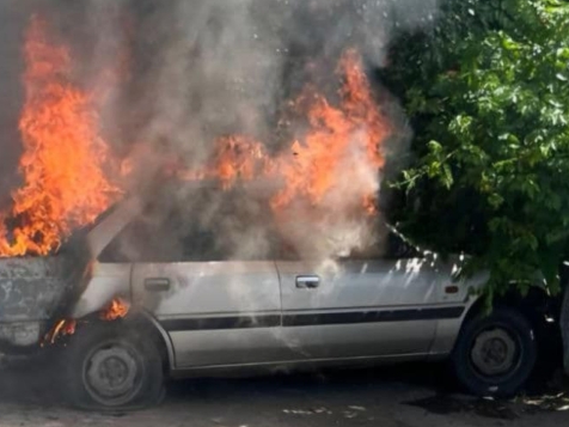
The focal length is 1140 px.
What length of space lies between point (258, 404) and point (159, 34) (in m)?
2.99

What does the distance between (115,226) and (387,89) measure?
8.70 feet

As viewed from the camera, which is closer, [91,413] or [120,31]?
[91,413]

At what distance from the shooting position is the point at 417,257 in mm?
8456

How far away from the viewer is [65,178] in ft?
27.0

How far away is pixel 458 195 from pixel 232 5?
2245 millimetres

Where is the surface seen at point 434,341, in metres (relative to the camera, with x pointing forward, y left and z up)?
(8.50, -1.10, -0.94)

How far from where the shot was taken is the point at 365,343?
325 inches

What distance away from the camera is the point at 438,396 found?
340 inches

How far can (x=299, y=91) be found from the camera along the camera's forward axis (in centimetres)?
886

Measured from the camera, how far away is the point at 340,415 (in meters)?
8.07

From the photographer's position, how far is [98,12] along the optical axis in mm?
9151

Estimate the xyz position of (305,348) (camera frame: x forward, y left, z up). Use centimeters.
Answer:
(809, -15, -95)

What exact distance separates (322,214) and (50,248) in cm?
196

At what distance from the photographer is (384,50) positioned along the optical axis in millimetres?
9018

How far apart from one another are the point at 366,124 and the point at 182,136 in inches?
55.5

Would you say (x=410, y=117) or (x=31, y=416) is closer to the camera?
(x=31, y=416)

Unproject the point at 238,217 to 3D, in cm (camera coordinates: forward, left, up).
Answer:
(802, 32, -3)

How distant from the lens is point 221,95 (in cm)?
873

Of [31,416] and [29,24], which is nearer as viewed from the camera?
[31,416]

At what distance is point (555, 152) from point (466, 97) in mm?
826
